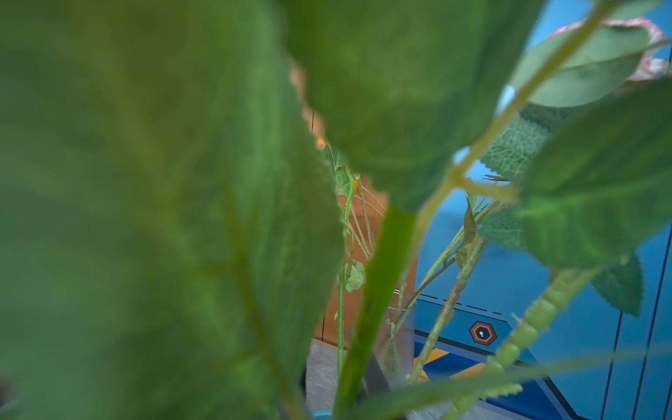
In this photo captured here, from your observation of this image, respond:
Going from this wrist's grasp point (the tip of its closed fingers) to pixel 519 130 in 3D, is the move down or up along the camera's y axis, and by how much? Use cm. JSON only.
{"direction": "up", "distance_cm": 8.1}

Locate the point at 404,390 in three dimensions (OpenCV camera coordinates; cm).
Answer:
(2.3, 5.3, 7.0)

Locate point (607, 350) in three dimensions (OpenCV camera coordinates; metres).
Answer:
(0.476, 0.236, 0.401)

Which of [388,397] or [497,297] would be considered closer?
[388,397]

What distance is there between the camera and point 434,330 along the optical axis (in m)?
0.148

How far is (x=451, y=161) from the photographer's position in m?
0.069

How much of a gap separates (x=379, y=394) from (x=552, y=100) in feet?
0.407

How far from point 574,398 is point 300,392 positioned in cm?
62.9

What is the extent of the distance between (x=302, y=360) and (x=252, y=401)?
1.8cm

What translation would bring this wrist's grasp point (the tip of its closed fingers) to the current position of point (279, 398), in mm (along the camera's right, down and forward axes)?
(-12, -2, -32)

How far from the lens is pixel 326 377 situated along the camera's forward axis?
1.529ft

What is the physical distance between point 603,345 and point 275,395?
61.9 cm

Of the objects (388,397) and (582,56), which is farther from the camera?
(582,56)

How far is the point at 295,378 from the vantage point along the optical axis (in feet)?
0.227

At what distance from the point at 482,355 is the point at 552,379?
4.34 inches

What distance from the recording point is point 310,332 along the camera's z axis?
81 mm

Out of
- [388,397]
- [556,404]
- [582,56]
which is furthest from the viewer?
[556,404]

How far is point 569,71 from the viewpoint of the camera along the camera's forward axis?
9.5 centimetres

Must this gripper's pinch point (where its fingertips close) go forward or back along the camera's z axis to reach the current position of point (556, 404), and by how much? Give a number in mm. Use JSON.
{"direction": "forward", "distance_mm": 334}

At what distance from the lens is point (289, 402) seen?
62 mm

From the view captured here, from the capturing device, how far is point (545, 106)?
0.100m

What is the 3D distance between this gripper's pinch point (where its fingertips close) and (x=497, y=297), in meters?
0.507

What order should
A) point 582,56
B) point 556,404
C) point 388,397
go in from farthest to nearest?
point 556,404 → point 582,56 → point 388,397

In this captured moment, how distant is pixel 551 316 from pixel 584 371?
1.806 feet

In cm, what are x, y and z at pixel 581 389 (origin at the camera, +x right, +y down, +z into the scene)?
(44.8, 30.8, 41.6)

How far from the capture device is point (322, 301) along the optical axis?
79 millimetres
